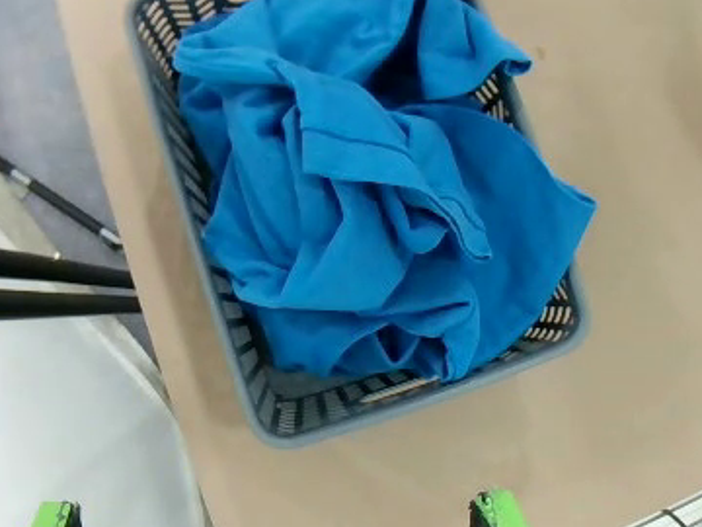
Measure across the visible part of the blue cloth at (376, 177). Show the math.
Actual size ≈ 19.7 cm
Edge pixels: (210, 252), (500, 122)
Apparent size = sqrt((500 - 210)^2 + (252 - 122)^2) = 318 px
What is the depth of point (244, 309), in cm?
51.5
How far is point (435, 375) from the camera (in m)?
0.447
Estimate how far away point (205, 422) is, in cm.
54.2
